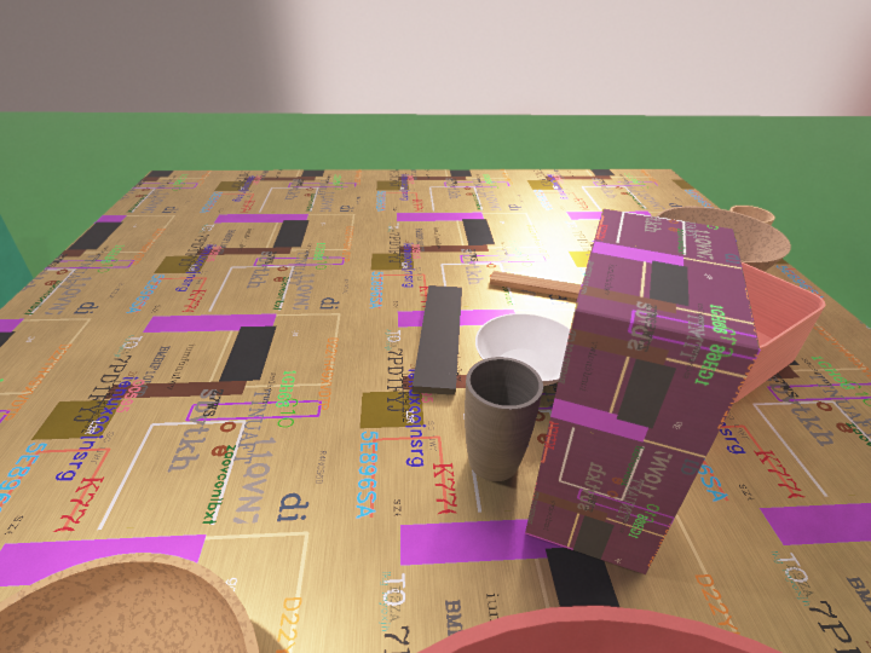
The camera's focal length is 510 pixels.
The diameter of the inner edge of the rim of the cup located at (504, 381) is 40 millimetres.
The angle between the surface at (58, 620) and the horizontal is 55°.
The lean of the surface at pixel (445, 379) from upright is 90°.
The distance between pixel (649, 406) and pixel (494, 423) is 95 millimetres.
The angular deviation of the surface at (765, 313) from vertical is 0°.
